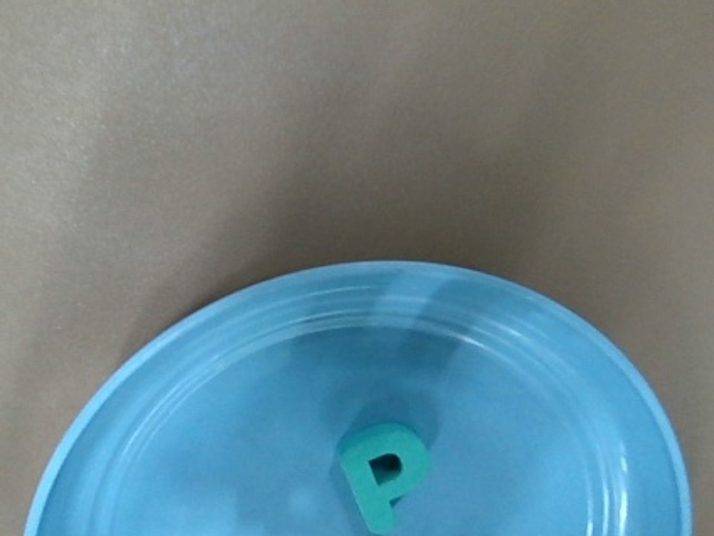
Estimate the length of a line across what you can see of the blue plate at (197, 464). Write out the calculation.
Physical size ≈ 18.2 cm
Opposite edges: (52, 456), (690, 513)
Size in pixels = sqrt((690 - 52)^2 + (513 - 456)^2) = 641 px
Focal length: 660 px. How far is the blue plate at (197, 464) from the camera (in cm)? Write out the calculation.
Depth = focal length * physical size / size in pixels = 660 * 18.2 / 641 = 18.7 cm
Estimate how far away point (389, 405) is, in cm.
19.4
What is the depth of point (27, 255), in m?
0.177
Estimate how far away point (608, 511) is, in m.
0.204
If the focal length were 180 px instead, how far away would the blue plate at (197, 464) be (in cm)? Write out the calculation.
Depth = focal length * physical size / size in pixels = 180 * 18.2 / 641 = 5.1 cm
